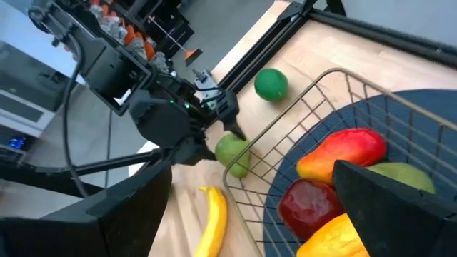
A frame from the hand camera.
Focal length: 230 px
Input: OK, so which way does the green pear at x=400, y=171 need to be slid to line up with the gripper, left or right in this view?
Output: left
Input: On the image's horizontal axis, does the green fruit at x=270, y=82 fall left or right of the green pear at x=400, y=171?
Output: left
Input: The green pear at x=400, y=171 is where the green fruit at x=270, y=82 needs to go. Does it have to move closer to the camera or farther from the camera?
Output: closer
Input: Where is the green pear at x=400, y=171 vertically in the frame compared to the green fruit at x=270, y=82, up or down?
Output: down
